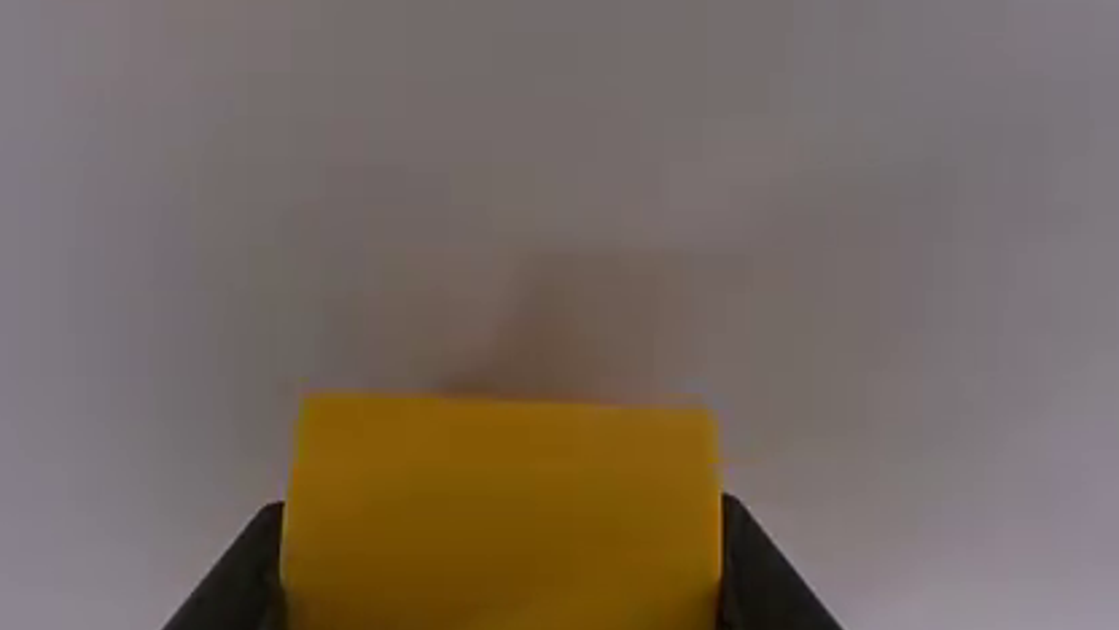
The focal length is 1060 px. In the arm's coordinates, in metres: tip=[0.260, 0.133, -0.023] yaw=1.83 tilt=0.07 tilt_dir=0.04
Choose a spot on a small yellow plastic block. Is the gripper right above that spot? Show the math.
Small yellow plastic block: at (504, 553)
Spot straight below the gripper: (503, 561)
Gap right in the image ≈ 0.000 m
Gap up in the image ≈ 0.015 m
Image right, in the arm's axes = (cos(yaw), sin(yaw)) = (cos(1.83), sin(1.83)) = (-0.256, 0.967)
Image up, in the arm's axes = (-sin(yaw), cos(yaw)) = (-0.967, -0.256)
Move = gap right × image right + gap up × image up = 0.000 × (-0.256, 0.967) + 0.015 × (-0.967, -0.256) = (-0.015, -0.004) m
New position = tip + move = (0.260, 0.133) + (-0.015, -0.004) = (0.245, 0.129) m
Distance to move = √((-0.015)² + (-0.004)²) = 0.016 m
Lined up (within 0.02 m)? 0.016 < 0.02, so yes
